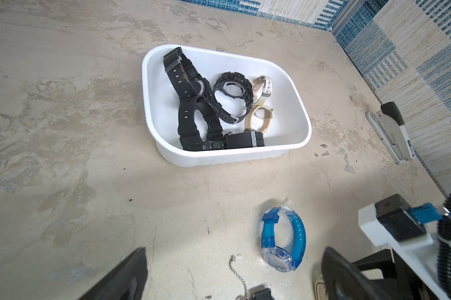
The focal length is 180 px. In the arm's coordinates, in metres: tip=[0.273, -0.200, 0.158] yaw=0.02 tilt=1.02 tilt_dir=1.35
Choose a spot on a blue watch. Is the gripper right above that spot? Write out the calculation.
Blue watch: pixel (285, 260)
Going straight down, the gripper lands at: (192, 257)
Gap right in the picture ≈ 0.105 m
Gap up in the picture ≈ -0.003 m
Picture right, in the arm's axes = (cos(yaw), sin(yaw)) = (cos(0.02), sin(0.02)) = (1.000, 0.020)
Picture up, in the arm's axes = (-sin(yaw), cos(yaw)) = (-0.020, 1.000)
Move = gap right × picture right + gap up × picture up = 0.105 × (1.000, 0.020) + (-0.003) × (-0.020, 1.000) = (0.105, -0.001) m
Target = tip + move = (0.273, -0.200) + (0.105, -0.001) = (0.378, -0.201) m
Distance to move = √(0.105² + (-0.001)²) = 0.105 m
Lined up (within 0.02 m)? 0.105 ≥ 0.02, so no
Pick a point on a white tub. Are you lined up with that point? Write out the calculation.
White tub: pixel (289, 133)
Going straight down, the gripper lands at: (192, 257)
Gap right in the picture ≈ 0.151 m
Gap up in the picture ≈ 0.190 m
Picture right, in the arm's axes = (cos(yaw), sin(yaw)) = (cos(0.02), sin(0.02)) = (1.000, 0.020)
Picture up, in the arm's axes = (-sin(yaw), cos(yaw)) = (-0.020, 1.000)
Move = gap right × picture right + gap up × picture up = 0.151 × (1.000, 0.020) + 0.190 × (-0.020, 1.000) = (0.147, 0.193) m
Target = tip + move = (0.273, -0.200) + (0.147, 0.193) = (0.420, -0.007) m
Distance to move = √(0.147² + 0.193²) = 0.243 m
Lined up (within 0.02 m)? 0.243 ≥ 0.02, so no
